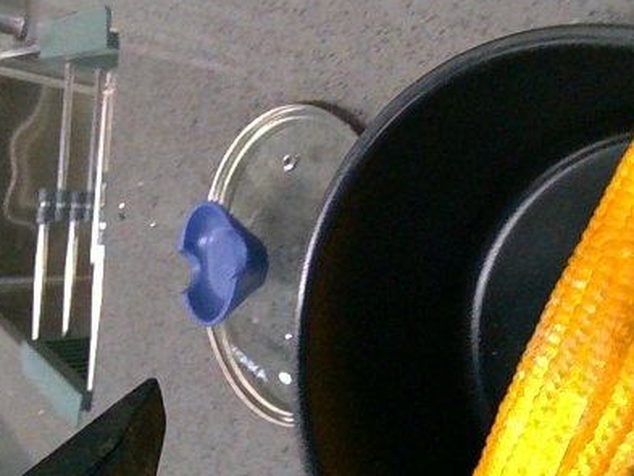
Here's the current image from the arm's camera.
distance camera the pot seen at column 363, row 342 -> It's 23.0 centimeters away.
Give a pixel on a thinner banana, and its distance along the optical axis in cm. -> I can't spot any thinner banana.
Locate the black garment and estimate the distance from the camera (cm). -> This photo doesn't show any black garment.
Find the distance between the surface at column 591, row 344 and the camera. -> It's 17.3 centimeters away.
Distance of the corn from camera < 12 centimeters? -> no
